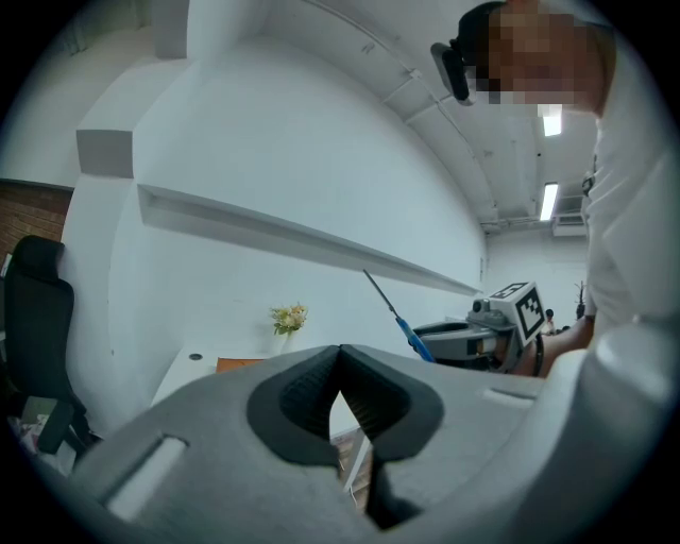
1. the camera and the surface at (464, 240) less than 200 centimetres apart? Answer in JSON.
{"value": false}
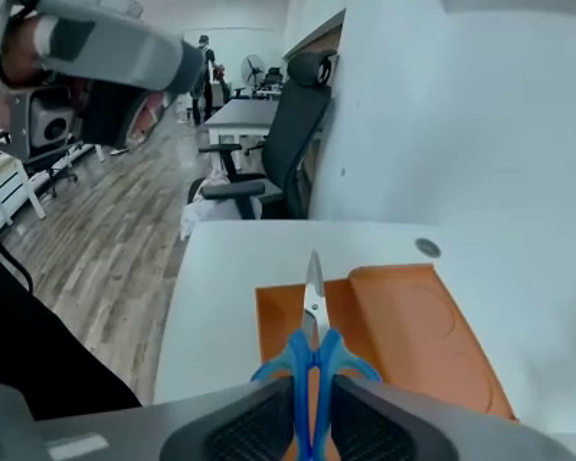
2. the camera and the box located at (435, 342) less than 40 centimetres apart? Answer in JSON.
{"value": true}
